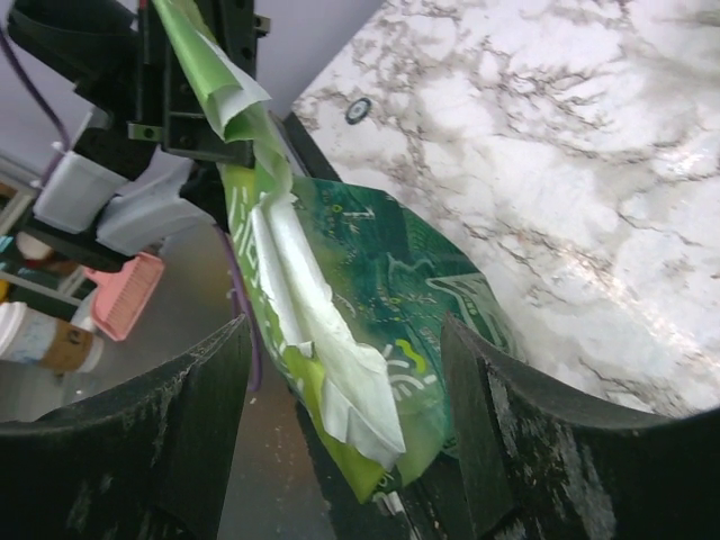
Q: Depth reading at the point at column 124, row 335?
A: 701 millimeters
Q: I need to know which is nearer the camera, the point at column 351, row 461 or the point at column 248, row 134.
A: the point at column 351, row 461
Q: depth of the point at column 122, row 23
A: 302 millimeters
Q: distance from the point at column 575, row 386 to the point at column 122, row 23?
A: 388 millimeters
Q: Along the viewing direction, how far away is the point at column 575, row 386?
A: 276 millimeters
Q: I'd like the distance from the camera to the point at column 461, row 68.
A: 473 millimeters
